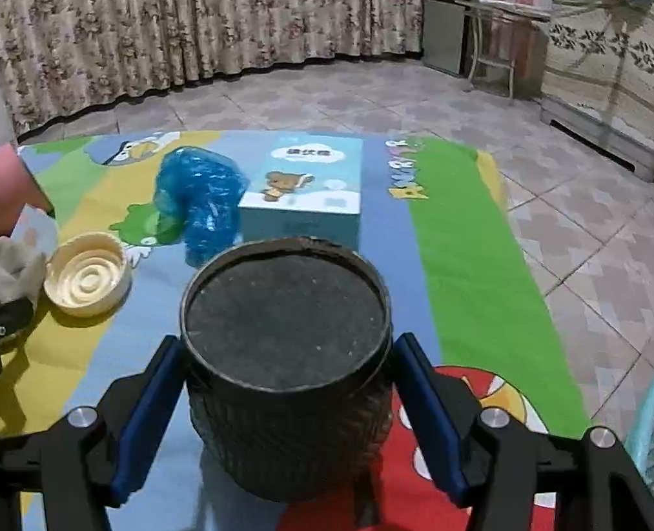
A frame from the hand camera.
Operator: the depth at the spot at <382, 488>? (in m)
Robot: 0.15
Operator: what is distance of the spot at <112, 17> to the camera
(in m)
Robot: 1.60
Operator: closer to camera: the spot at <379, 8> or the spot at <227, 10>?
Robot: spot at <227, 10>
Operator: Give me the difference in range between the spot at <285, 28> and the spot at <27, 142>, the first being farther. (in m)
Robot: 0.55
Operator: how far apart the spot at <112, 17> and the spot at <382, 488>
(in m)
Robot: 2.34
